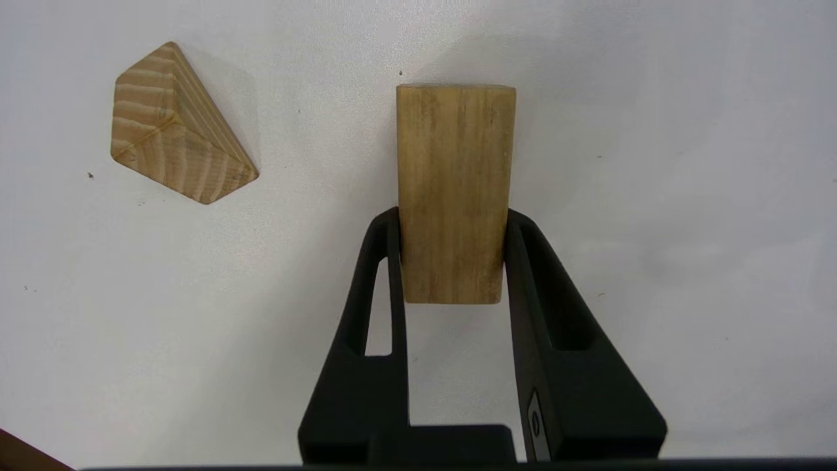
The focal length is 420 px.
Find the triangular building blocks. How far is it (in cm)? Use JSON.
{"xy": [177, 124], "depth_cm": 11.6}
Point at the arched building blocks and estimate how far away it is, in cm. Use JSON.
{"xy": [453, 193], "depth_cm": 11.2}
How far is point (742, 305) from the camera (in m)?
0.149
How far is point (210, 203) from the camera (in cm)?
14.8
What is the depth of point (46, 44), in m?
0.133
